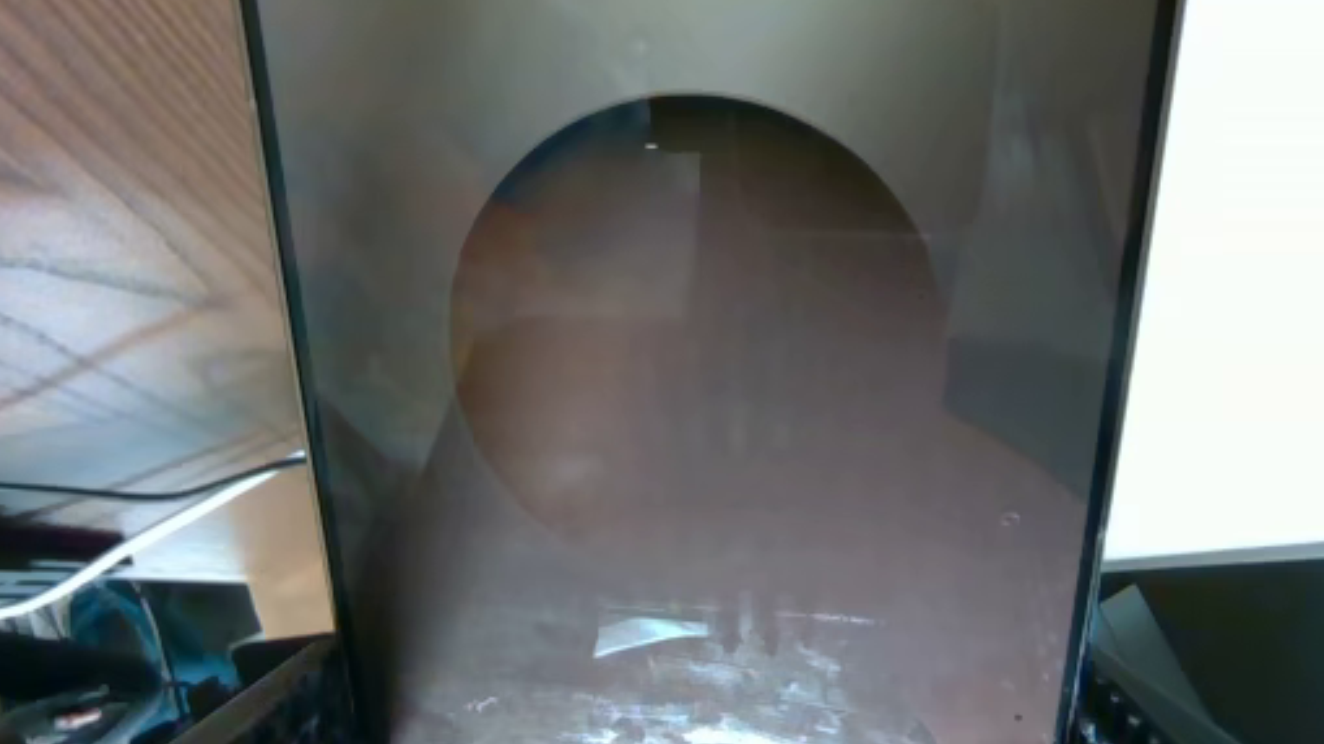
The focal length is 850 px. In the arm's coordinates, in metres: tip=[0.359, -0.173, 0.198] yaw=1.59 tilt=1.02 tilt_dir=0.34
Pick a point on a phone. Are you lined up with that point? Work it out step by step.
Phone: at (711, 443)
Spot straight below the gripper: (721, 690)
Offset right in the picture ~ 0.011 m
Offset up in the picture ~ 0.019 m
Picture right, in the arm's axes = (cos(yaw), sin(yaw)) = (cos(1.59), sin(1.59)) = (-0.019, 1.000)
Picture up, in the arm's axes = (-sin(yaw), cos(yaw)) = (-1.000, -0.019)
Move = offset right * picture right + offset up * picture up = 0.011 * (-0.019, 1.000) + 0.019 * (-1.000, -0.019) = (-0.019, 0.011) m
Goal = tip + move = (0.359, -0.173) + (-0.019, 0.011) = (0.340, -0.162) m
Distance to move = sqrt((-0.019)**2 + 0.011**2) = 0.022 m
Lined up (within 0.02 m)? 0.022 >= 0.02, so no
